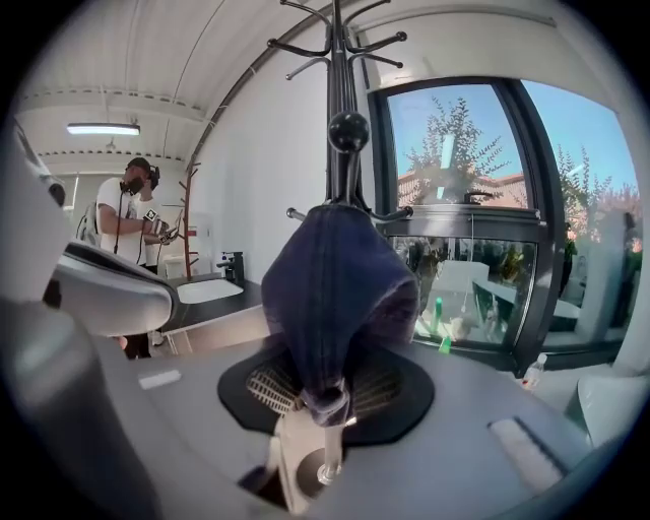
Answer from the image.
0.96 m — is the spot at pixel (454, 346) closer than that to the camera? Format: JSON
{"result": true}
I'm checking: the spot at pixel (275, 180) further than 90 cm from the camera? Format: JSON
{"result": false}
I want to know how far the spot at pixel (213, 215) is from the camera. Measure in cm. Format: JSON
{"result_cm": 119.4}
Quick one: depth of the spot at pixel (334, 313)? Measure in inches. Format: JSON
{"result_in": 3.1}
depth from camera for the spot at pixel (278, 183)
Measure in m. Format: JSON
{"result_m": 0.633}
